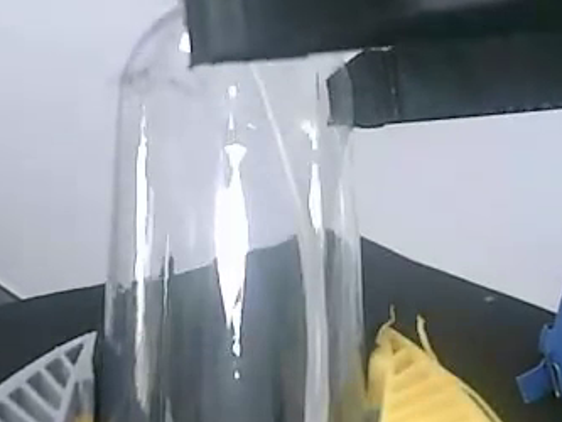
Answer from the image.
Report the depth value at the spot at pixel (14, 355). In centimeters, please. 48.8 cm
Is the spot at pixel (544, 262) located more distant from the camera compared to the spot at pixel (218, 265)? Yes
Please compute the straight-line distance between the spot at pixel (73, 264) and the spot at pixel (414, 375). In centimeters, please. 116.3 cm
Let me check the distance from the spot at pixel (544, 262) to the spot at pixel (14, 355). In centimeters, please. 50.4 cm
Depth estimate for the spot at pixel (419, 232), please. In centimeters, please. 85.8 cm
Please tell me the depth of the spot at pixel (73, 264) as seen from the camera. In centimeters, please. 122.0 cm
Relative to the camera, is the spot at pixel (532, 189) nearer than the spot at pixel (414, 375)? No
Distance from the spot at pixel (218, 265) to the spot at pixel (532, 189)? In centimeters, please. 68.8 cm
